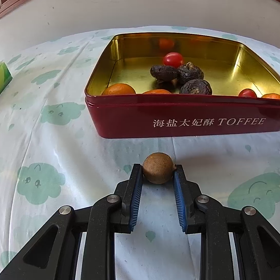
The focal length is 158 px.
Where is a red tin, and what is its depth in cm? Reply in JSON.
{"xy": [192, 118], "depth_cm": 13.6}
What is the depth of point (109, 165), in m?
0.133
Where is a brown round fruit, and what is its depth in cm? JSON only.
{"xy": [157, 168], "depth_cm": 11.0}
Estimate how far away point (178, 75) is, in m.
0.201
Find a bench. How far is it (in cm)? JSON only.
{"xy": [28, 149], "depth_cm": 13.6}
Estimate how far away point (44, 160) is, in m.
0.130
